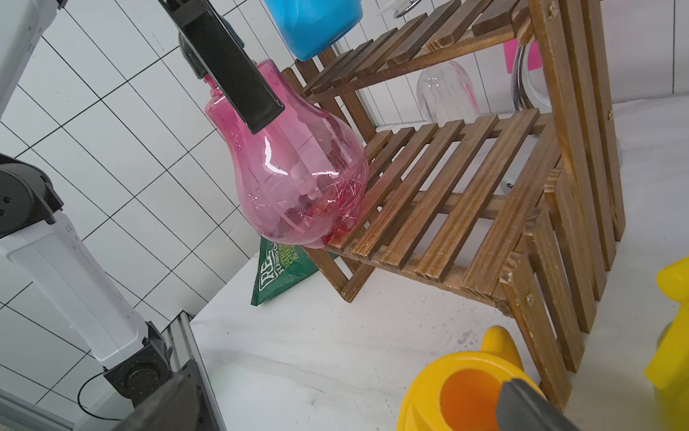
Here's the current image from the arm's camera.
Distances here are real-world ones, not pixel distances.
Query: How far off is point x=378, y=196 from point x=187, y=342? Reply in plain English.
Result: About 54.5 cm.
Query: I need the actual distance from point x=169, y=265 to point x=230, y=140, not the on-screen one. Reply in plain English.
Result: The distance is about 57.7 cm.
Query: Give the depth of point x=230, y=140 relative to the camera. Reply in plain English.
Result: 29.6 cm from the camera.
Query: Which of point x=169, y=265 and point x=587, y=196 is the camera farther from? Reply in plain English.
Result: The more distant is point x=169, y=265.
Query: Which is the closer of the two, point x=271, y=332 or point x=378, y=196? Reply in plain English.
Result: Closer: point x=378, y=196
